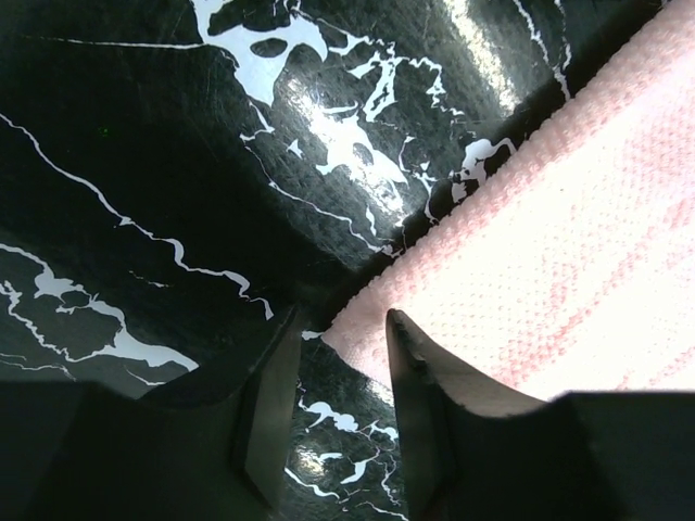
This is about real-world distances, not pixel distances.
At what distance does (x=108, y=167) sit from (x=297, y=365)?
0.080 metres

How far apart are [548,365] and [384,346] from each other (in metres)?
0.086

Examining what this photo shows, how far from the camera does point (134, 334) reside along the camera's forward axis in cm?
13.9

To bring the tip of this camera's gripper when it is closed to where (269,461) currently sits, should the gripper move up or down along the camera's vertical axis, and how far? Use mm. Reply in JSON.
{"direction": "down", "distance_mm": 24}

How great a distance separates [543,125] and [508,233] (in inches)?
1.65

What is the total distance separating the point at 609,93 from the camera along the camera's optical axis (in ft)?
0.487

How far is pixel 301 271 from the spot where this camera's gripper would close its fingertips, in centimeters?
2.2

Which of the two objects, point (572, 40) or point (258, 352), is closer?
point (258, 352)

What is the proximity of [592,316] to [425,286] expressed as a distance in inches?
3.60

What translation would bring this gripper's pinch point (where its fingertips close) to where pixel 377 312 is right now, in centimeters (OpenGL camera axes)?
(1.2, 0.2, -0.8)

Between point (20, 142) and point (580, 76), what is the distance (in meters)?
0.181

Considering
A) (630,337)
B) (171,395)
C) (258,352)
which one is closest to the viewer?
(171,395)

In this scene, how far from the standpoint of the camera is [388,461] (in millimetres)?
208

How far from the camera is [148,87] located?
11.2 centimetres

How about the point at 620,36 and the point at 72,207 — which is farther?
the point at 620,36

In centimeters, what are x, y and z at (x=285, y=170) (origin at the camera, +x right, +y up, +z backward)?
(-2.0, 3.0, -13.4)

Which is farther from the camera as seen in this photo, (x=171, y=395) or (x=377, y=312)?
(x=377, y=312)

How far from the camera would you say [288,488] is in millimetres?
192

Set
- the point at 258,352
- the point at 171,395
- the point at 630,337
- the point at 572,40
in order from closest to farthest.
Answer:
the point at 171,395
the point at 258,352
the point at 572,40
the point at 630,337

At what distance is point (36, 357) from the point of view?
0.429ft

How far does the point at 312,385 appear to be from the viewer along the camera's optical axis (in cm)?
17.2

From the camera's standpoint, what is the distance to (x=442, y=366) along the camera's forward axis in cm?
9.3

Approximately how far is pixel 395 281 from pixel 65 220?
106 mm

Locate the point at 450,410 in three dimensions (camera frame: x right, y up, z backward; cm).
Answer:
(1.6, -2.3, -6.5)

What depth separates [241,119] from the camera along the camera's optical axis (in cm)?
12.3

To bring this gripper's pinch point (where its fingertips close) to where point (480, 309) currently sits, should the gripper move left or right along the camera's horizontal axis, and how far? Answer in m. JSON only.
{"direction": "right", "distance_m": 0.056}

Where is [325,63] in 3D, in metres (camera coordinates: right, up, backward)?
(-0.007, 0.059, -0.124)
